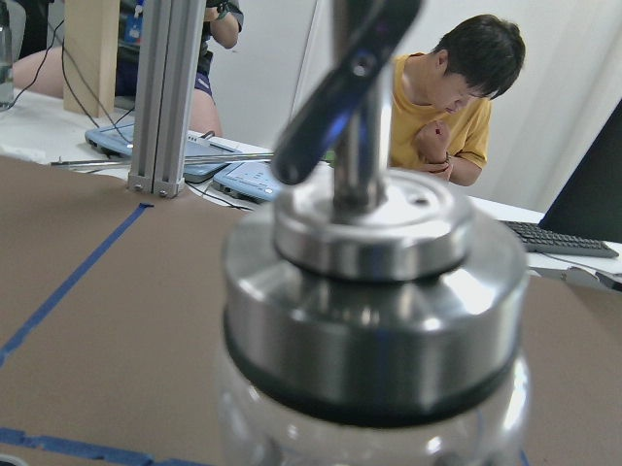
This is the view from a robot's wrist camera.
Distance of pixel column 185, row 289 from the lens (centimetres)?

That's 44.2 centimetres.

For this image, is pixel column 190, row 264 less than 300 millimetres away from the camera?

no

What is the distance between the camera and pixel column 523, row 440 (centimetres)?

About 36.5 centimetres.

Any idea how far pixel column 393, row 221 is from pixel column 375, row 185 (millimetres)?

Just about 19 millimetres.

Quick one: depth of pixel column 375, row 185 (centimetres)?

Roughly 20.9 centimetres from the viewpoint.

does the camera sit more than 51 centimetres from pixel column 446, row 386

no

